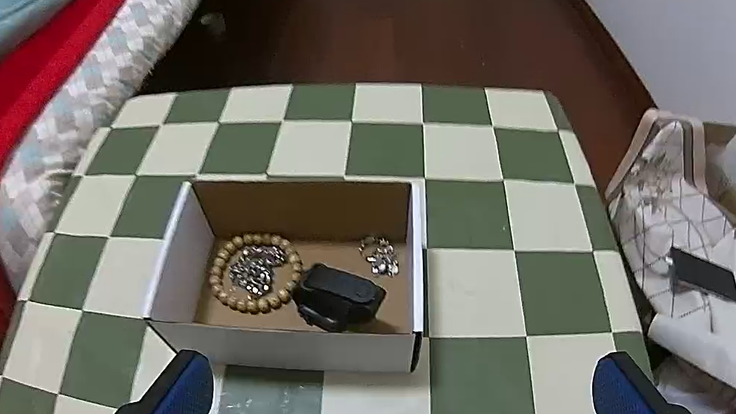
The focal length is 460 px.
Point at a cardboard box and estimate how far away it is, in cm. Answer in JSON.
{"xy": [324, 219], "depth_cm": 36.7}
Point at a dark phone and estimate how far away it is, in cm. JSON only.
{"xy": [688, 270], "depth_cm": 65.7}
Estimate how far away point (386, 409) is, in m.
0.304
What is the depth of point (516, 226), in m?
0.405
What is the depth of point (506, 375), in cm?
32.1
